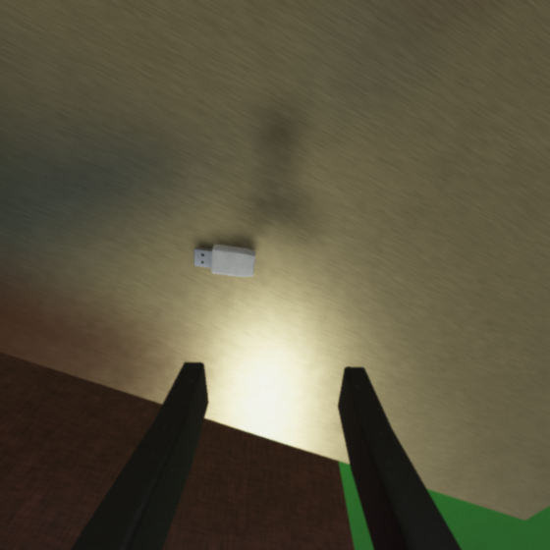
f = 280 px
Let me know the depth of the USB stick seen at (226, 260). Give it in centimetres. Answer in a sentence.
The USB stick seen at (226, 260) sits 18.3 cm from the camera.

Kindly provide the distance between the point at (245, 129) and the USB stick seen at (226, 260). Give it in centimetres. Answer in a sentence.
The straight-line distance between the point at (245, 129) and the USB stick seen at (226, 260) is 7.8 cm.

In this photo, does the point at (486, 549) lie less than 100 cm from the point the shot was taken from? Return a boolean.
false

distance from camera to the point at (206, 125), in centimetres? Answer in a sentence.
In this image, the depth of the point at (206, 125) is roughly 15.7 cm.

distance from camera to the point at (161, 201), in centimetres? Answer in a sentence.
From where the picture was taken, the point at (161, 201) is about 17.6 cm away.

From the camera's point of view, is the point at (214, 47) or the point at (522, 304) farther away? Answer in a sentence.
Measured from the camera, the farther of the point at (522, 304) and the point at (214, 47) is the point at (522, 304).

